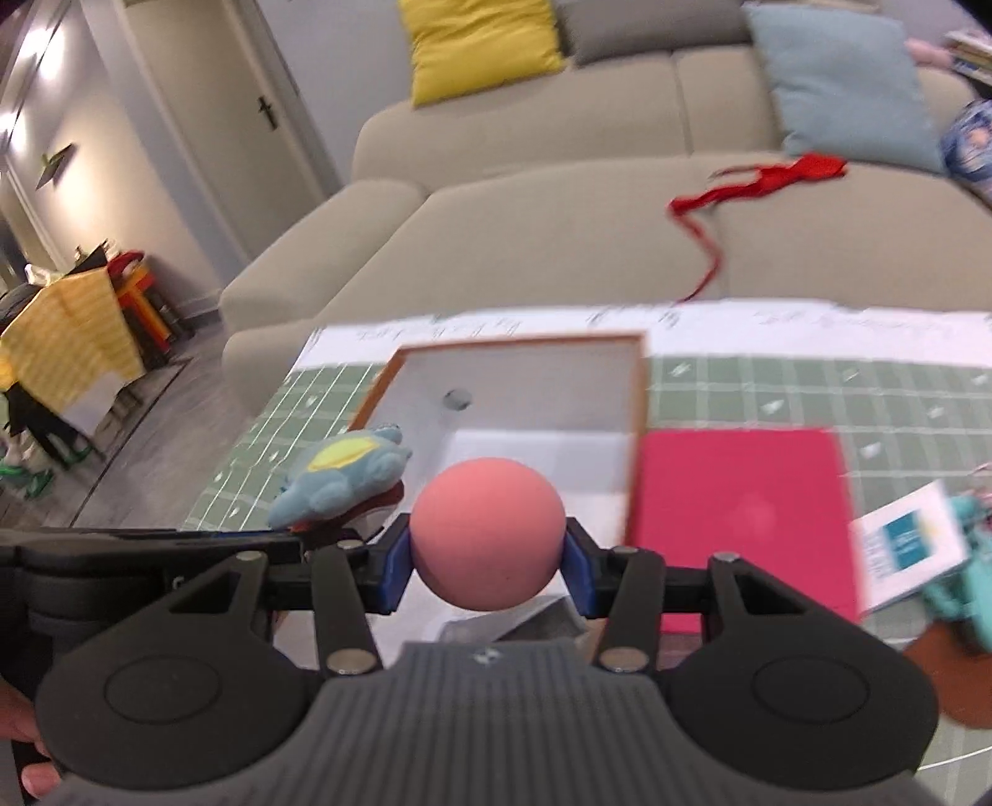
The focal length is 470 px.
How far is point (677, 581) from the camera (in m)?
0.092
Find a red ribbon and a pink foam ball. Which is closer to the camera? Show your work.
Red ribbon: pixel (757, 186), depth ≈ 60.1 cm
Pink foam ball: pixel (487, 534), depth ≈ 12.2 cm
Depths: 12.2 < 60.1
Closer to the camera: pink foam ball
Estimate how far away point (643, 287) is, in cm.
56.8
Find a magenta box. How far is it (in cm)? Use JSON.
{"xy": [741, 515], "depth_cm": 19.7}
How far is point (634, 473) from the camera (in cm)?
23.8
